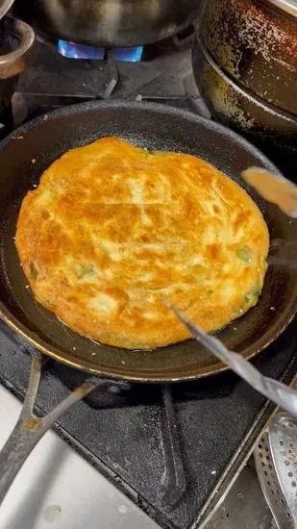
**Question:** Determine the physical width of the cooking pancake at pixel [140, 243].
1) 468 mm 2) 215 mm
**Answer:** 2) 215 mm

